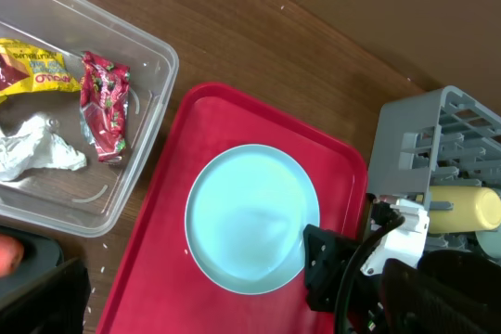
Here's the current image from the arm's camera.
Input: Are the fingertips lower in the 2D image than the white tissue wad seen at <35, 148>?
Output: yes
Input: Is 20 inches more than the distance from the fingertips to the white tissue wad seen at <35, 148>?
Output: yes
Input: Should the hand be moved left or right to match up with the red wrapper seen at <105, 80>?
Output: left
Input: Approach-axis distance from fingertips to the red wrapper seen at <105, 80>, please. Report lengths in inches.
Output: 10.5 inches
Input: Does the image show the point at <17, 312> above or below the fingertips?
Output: below
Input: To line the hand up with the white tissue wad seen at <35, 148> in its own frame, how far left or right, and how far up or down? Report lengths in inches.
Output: left: 7.9 inches; down: 1.7 inches
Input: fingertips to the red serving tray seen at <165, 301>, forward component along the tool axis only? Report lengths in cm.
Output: 17.1 centimeters
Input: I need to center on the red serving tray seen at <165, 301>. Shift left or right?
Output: left
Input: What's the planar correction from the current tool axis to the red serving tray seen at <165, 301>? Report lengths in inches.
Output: left: 3.2 inches; down: 8.5 inches
